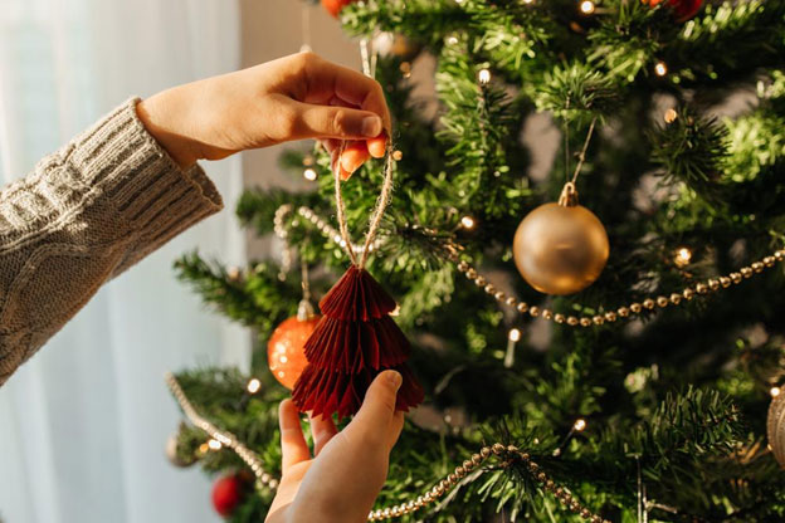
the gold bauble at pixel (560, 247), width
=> 60 mm
